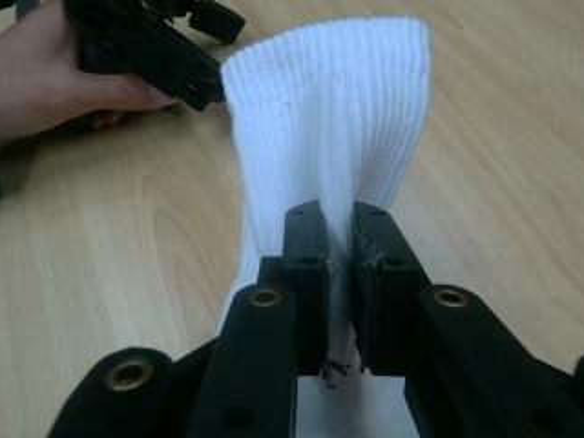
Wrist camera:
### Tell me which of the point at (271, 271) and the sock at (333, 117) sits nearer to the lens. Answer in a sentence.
Weighing the point at (271, 271) against the sock at (333, 117) for camera distance, the nearer is the point at (271, 271).

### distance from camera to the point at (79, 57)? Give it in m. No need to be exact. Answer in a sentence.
In this image, the depth of the point at (79, 57) is roughly 0.24 m.

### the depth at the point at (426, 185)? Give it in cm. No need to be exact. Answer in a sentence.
From where the picture was taken, the point at (426, 185) is about 26 cm away.

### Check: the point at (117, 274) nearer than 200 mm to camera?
No

